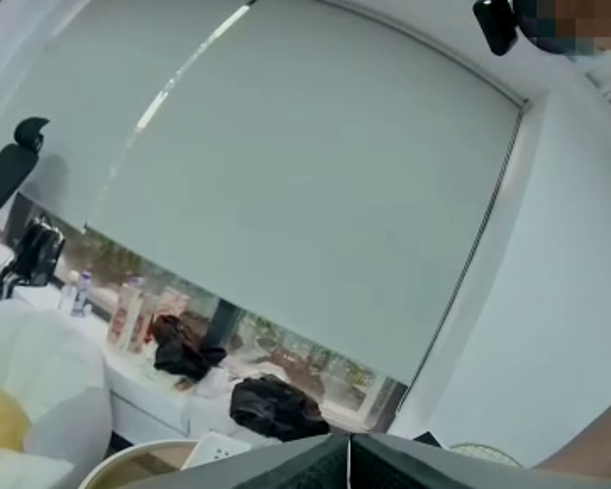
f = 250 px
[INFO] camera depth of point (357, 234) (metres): 1.115
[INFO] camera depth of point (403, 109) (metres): 1.227
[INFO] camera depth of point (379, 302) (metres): 1.060
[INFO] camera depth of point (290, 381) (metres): 1.188
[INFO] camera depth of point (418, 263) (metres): 1.086
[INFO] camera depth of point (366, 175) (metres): 1.164
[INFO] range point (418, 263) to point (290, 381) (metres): 0.878
